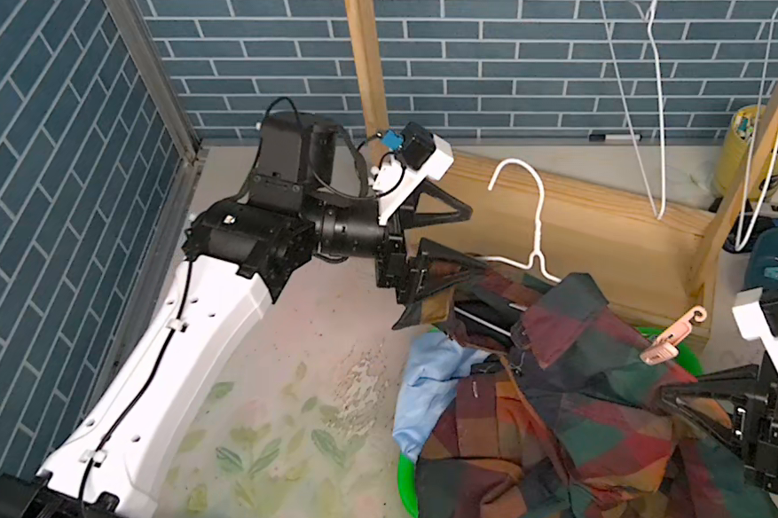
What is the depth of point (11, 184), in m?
0.79
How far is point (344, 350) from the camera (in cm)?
96.1
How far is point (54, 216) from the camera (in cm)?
87.3
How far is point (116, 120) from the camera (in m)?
1.03
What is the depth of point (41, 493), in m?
0.40
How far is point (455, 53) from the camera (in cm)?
111.9
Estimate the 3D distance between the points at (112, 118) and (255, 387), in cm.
48.1
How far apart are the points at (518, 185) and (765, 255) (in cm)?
41.5
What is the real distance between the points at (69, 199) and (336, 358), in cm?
43.7
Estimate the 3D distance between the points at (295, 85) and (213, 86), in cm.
14.8
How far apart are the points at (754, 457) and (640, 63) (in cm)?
77.6
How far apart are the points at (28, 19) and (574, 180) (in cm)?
82.6
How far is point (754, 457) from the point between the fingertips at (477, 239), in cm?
30.6
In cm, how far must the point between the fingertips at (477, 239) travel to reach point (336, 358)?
41.4
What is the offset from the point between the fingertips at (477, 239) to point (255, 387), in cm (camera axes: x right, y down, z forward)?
-32.0, 23.1, 28.9
